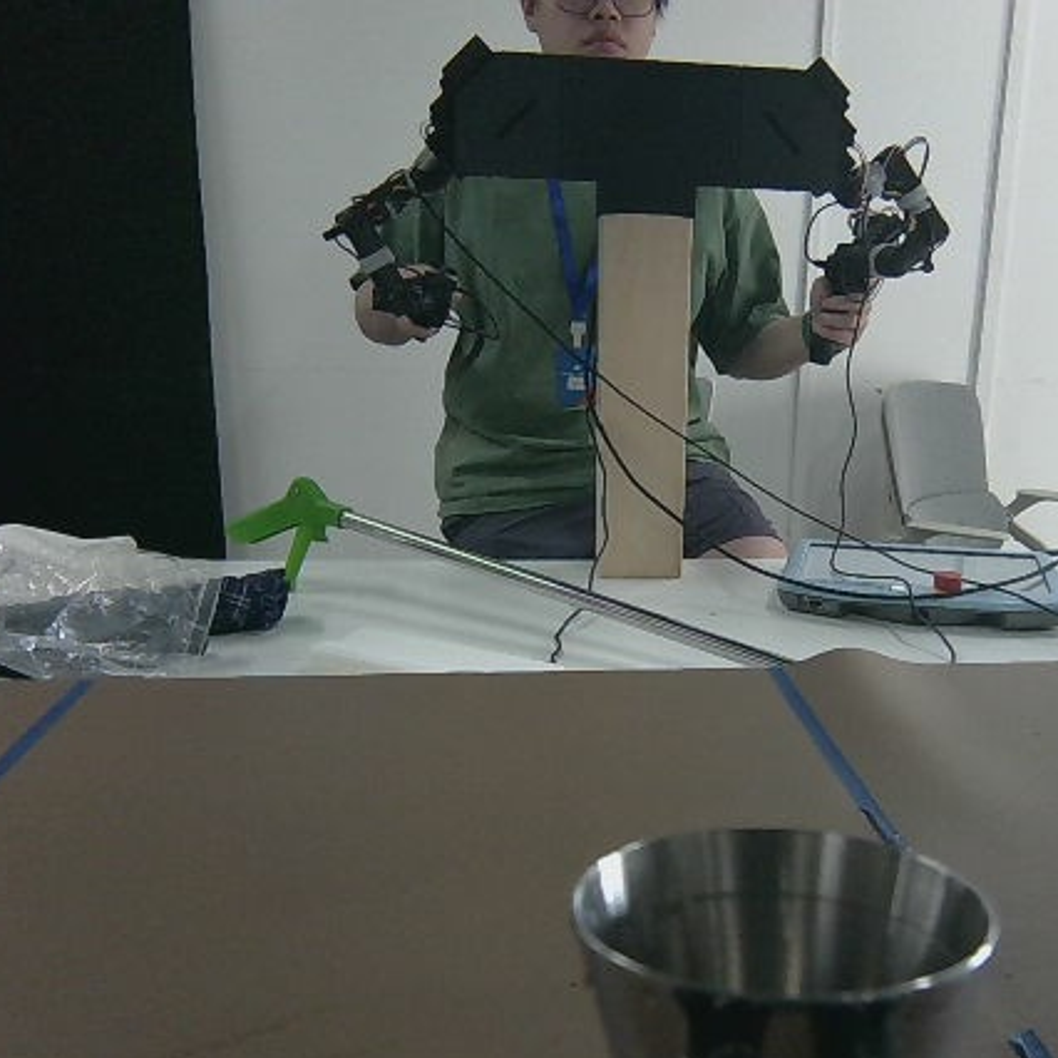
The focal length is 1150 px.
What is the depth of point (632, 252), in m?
1.220
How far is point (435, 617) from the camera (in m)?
1.138
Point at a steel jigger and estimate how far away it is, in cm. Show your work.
Position in the image: (741, 1012)
Opposite edges: (599, 1010), (962, 1010)
Span in the image = 962 - 599 = 363 px
Real span ≈ 6.7 cm
Distance from the camera = focal length × real span / span in the image = 1150 × 6.7 / 363 = 21.2 cm
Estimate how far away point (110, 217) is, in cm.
219.5
